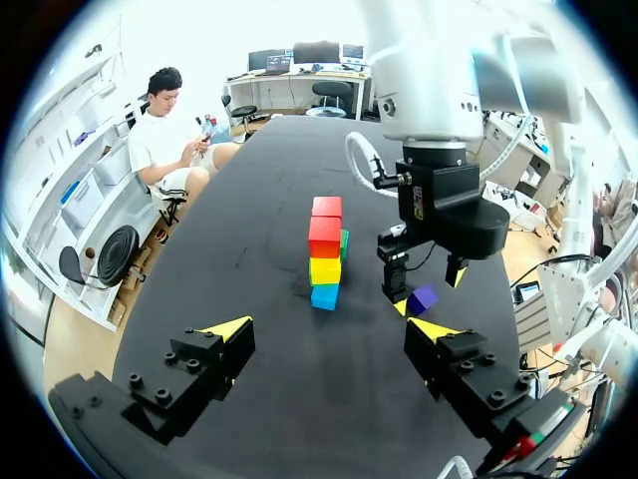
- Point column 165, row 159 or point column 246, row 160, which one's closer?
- point column 246, row 160
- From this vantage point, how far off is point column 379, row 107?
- 0.151 m
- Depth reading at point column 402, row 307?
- 0.238 m
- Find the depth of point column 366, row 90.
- 2.054 m
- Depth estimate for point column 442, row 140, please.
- 0.129 m
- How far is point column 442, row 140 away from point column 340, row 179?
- 0.331 m
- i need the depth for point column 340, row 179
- 0.448 m
